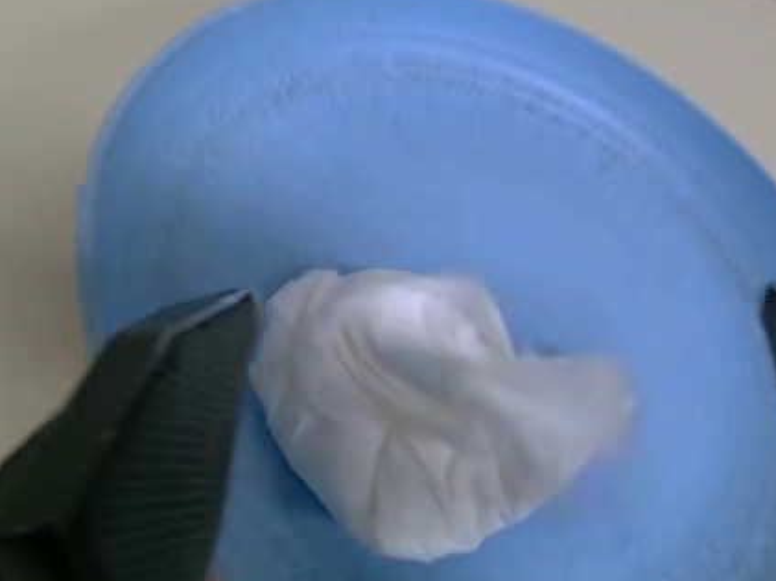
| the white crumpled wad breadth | 6 cm. |
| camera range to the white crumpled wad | 14 cm. |
